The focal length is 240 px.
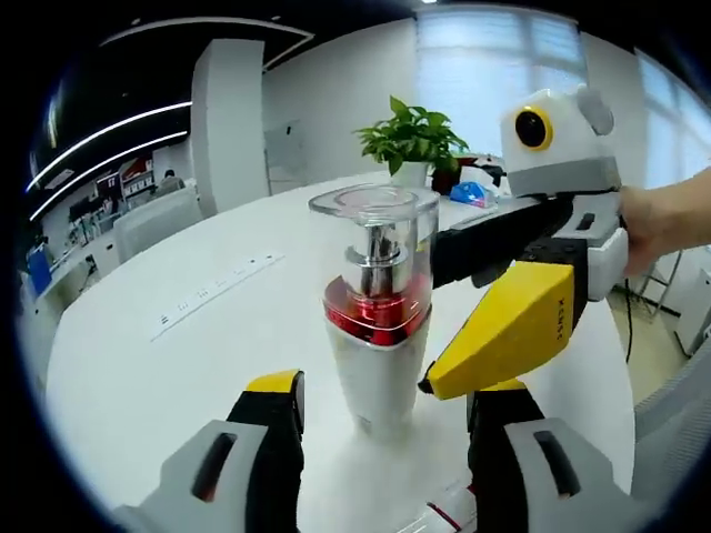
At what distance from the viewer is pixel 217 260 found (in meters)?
0.400

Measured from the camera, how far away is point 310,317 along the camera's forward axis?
0.875 feet

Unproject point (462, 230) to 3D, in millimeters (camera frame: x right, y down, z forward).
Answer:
(48, -24, 126)

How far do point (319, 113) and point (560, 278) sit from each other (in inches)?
115.93

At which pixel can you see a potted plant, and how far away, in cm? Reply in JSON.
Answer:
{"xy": [417, 139], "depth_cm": 65.5}

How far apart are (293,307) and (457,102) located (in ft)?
7.081

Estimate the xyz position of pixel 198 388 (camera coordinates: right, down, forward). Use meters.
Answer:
(-0.181, 0.116, 0.163)

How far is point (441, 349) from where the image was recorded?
223mm

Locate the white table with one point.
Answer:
[146, 378]

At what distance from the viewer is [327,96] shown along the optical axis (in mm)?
2067

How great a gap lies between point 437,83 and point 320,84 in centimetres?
138.7

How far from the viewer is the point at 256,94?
5.754 feet

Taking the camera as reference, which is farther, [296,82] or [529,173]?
[296,82]

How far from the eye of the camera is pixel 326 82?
1992 millimetres

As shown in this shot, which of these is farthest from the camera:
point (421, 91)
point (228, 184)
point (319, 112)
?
point (319, 112)

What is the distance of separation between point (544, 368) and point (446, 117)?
0.974 meters

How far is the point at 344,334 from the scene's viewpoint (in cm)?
8.7

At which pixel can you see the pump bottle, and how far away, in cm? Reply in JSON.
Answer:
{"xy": [378, 323], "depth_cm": 8.1}

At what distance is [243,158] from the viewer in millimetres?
2040

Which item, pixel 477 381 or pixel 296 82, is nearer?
pixel 477 381
